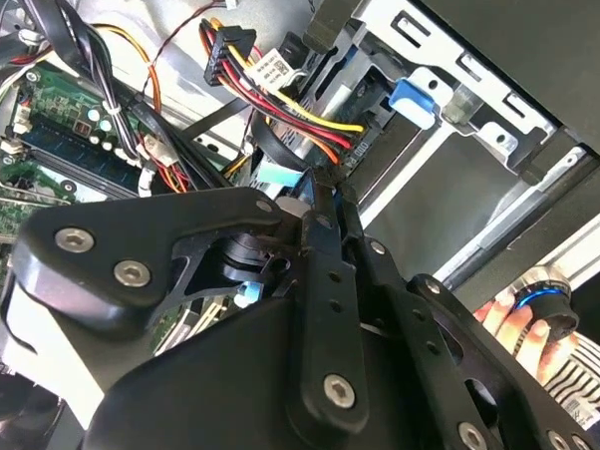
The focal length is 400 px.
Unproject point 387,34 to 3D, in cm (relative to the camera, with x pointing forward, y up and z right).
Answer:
(11.5, 5.6, 2.6)

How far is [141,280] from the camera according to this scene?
7.0 cm

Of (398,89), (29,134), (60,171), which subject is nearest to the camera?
(398,89)

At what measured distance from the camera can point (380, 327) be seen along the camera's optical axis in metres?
0.096

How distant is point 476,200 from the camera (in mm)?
191

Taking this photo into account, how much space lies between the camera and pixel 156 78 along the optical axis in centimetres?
25.6

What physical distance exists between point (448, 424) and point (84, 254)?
0.068 meters

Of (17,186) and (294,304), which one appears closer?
(294,304)

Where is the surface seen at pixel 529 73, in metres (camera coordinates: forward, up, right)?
(0.118, 0.046, 0.070)

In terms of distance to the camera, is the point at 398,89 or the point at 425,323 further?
the point at 398,89

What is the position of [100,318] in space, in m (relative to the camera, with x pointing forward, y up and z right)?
(0.065, -0.016, -0.033)

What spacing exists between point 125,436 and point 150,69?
25.2 centimetres

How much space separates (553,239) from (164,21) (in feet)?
0.846

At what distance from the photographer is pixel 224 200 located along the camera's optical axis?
4.08 inches

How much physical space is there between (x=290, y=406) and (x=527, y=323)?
393 millimetres

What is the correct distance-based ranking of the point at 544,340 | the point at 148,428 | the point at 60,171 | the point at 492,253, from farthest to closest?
the point at 544,340 → the point at 60,171 → the point at 492,253 → the point at 148,428

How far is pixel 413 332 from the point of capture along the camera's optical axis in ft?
0.283

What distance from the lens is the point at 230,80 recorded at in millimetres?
153

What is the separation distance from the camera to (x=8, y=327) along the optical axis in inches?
2.85

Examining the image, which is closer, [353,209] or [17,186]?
[353,209]

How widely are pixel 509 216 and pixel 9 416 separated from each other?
36.5 centimetres

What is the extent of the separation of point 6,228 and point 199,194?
0.308 metres

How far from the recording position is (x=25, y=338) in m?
0.070
